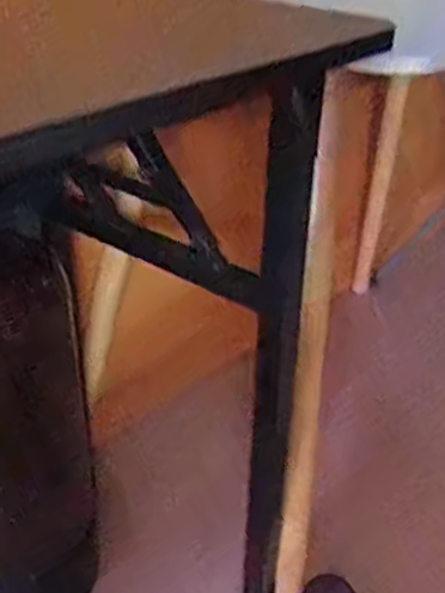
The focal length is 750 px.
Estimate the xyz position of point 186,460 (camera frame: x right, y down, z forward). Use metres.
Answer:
(-0.050, 0.225, 1.014)

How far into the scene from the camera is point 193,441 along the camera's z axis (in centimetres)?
100.8

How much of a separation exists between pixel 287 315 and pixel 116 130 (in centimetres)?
23.4

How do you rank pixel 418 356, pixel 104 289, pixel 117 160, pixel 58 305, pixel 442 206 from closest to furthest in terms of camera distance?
1. pixel 117 160
2. pixel 58 305
3. pixel 104 289
4. pixel 418 356
5. pixel 442 206

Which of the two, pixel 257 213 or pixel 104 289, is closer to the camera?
pixel 257 213

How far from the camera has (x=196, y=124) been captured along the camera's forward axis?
0.68 metres

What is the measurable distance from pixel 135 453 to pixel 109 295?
0.728 ft

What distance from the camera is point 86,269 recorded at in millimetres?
1015

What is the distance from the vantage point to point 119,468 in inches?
40.86

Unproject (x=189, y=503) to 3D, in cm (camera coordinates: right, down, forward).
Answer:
(-4.5, 28.5, 101.0)

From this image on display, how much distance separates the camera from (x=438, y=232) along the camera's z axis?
6.397 feet

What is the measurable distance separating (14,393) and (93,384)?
24.2cm

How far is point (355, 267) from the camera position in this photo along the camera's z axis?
5.557 ft

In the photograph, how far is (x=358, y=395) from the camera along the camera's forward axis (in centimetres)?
178.1

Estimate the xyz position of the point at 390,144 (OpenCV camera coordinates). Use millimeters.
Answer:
(315, -282, 1452)

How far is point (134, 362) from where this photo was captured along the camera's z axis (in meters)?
1.02

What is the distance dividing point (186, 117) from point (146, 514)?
576mm

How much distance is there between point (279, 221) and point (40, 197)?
24.9 centimetres

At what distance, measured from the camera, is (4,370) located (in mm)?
803

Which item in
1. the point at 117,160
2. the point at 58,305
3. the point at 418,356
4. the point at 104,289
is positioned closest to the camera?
the point at 117,160

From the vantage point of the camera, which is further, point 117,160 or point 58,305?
point 58,305

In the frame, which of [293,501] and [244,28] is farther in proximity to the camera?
[293,501]

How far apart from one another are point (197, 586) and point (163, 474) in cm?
16.2
